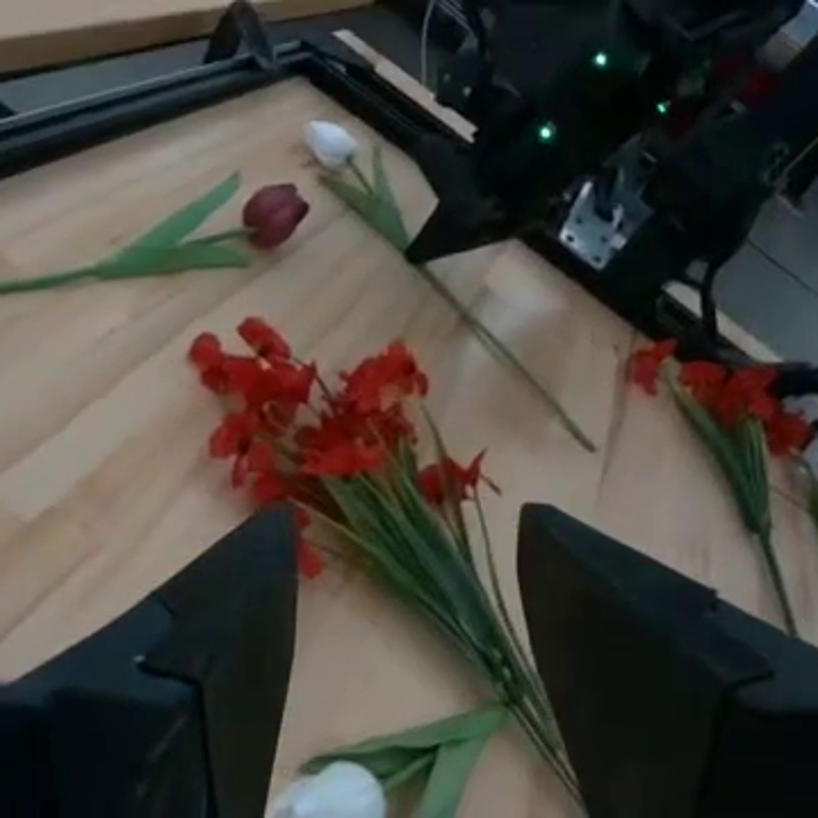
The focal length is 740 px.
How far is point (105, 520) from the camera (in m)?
0.30
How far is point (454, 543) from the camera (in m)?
0.36
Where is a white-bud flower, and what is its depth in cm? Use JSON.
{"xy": [329, 137], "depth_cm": 59.7}
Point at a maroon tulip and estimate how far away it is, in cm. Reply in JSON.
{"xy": [274, 215], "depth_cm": 46.3}
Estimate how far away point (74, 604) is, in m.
0.27
